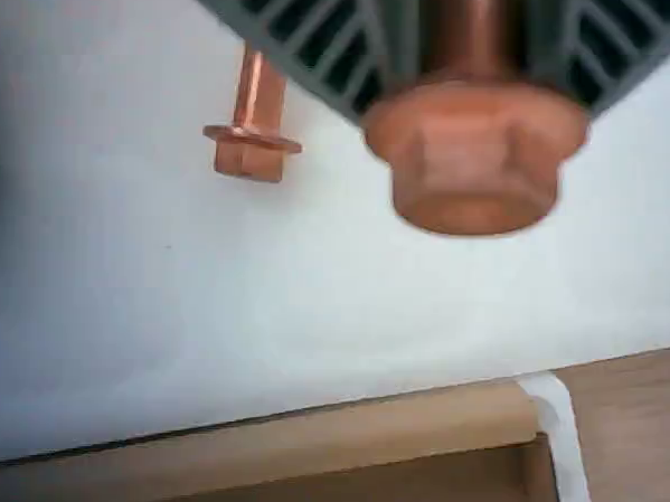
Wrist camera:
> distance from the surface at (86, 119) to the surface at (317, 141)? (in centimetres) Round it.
Around 10 centimetres, point to point.
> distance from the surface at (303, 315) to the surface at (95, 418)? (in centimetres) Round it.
Around 11 centimetres, point to point.
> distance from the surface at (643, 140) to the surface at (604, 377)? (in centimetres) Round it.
Around 11 centimetres, point to point.
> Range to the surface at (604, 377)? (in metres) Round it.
The surface at (604, 377) sits about 0.23 metres away.
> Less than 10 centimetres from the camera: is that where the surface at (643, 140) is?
No.
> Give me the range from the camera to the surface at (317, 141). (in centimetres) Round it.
Roughly 23 centimetres from the viewpoint.
